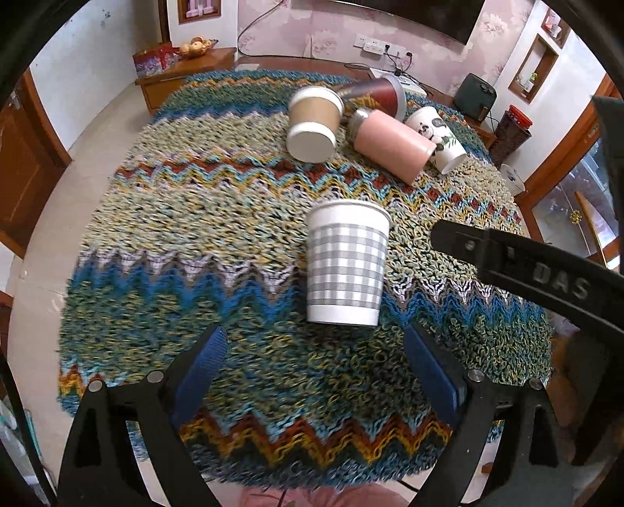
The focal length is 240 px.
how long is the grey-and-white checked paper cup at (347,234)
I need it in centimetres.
8.5 cm or so.
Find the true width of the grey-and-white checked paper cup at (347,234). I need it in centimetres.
It's about 5.6 cm across.
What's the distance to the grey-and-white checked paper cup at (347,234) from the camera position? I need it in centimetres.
Roughly 16.2 cm.
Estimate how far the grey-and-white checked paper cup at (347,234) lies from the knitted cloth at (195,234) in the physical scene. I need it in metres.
They're about 0.151 m apart.
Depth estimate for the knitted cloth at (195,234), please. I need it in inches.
Looks like 8.6 in.
